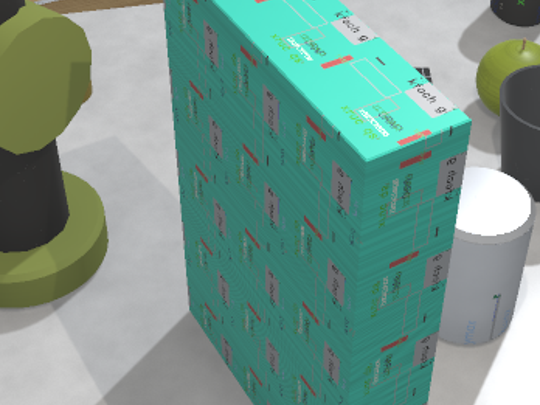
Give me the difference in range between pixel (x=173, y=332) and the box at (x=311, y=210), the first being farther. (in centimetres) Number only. 25.0
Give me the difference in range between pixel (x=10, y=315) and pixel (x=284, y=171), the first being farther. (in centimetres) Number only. 25.1
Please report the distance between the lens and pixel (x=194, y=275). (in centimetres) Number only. 73.5
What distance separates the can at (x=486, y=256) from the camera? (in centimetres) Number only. 68.6
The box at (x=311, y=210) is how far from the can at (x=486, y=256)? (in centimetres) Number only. 21.2
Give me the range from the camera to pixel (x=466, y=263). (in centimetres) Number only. 69.3
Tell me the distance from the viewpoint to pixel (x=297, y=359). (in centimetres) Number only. 60.8
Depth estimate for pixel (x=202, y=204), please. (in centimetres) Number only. 66.3
